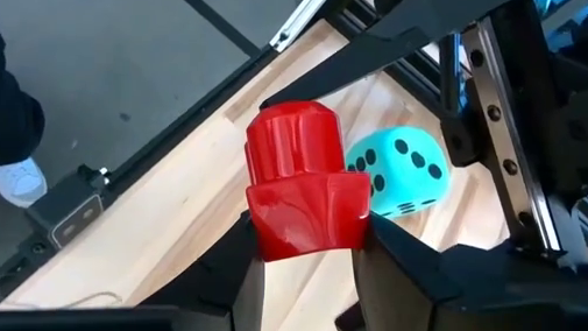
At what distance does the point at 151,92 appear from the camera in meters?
1.294

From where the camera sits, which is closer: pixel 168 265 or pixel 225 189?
pixel 168 265

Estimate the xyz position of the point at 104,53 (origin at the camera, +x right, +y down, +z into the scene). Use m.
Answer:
(-0.663, -0.392, 1.290)

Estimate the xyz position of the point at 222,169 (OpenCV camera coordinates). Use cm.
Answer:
(-7.3, 0.4, 38.5)

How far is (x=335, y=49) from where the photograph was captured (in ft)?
1.740

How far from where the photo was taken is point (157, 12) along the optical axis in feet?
4.766

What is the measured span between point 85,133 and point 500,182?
4.067 feet

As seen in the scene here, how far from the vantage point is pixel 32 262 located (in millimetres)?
284

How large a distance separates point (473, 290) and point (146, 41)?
151.0 cm

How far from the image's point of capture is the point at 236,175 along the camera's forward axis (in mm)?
388

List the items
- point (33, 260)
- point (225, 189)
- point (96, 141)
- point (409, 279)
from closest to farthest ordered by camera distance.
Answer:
point (409, 279)
point (33, 260)
point (225, 189)
point (96, 141)

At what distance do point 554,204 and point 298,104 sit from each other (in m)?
0.105

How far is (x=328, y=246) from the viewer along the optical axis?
0.087m

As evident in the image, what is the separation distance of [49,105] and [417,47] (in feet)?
4.294

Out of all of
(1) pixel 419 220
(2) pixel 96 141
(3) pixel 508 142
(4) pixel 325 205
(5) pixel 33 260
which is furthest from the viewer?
(2) pixel 96 141

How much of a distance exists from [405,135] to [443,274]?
0.340 m

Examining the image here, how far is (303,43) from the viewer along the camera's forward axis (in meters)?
0.508

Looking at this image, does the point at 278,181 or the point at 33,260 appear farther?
the point at 33,260

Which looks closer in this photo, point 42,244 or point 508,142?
point 508,142

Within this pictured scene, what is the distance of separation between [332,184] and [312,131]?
1.5 centimetres

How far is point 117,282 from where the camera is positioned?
303 mm

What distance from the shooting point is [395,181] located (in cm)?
36.9

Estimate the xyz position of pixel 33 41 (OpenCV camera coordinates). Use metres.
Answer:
(-0.863, -0.410, 1.208)
